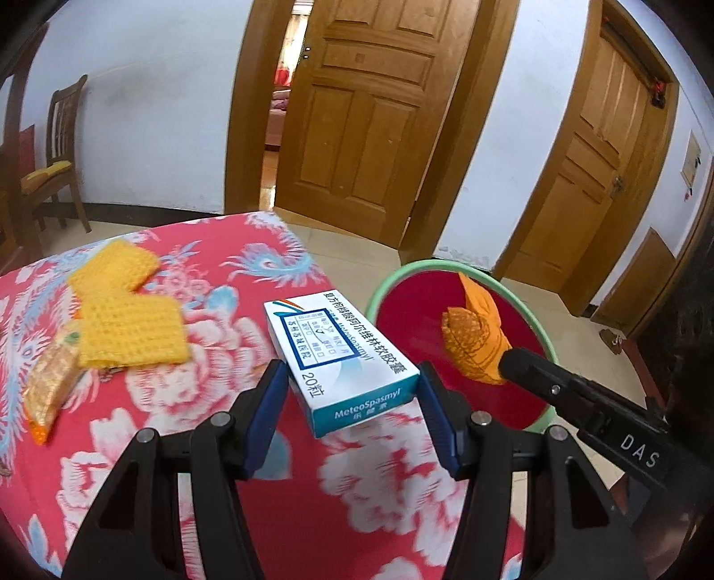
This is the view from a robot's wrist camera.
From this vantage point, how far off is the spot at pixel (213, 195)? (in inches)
42.0 inches.
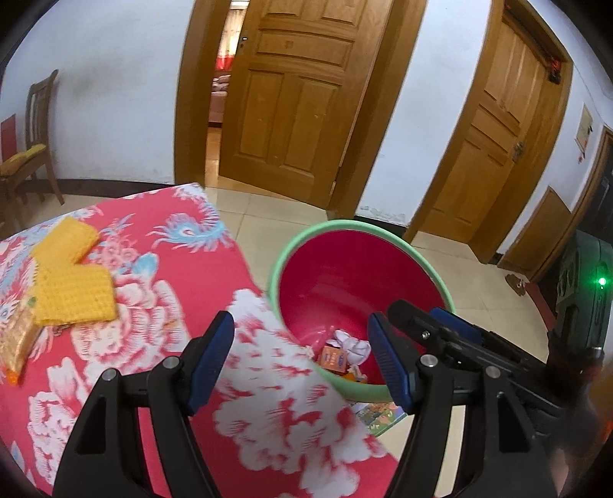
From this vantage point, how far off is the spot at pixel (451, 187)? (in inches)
53.2 inches.
